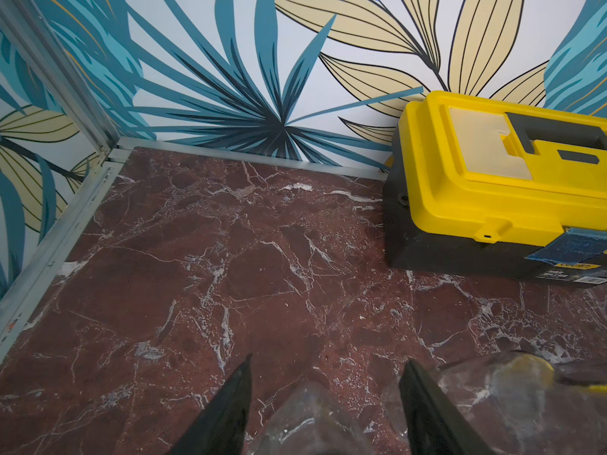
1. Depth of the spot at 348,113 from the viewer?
40.5 centimeters
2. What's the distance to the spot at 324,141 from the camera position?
45.3 centimeters
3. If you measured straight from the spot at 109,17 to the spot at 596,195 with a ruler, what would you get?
59.3 centimeters
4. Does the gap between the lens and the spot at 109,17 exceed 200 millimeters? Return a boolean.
true
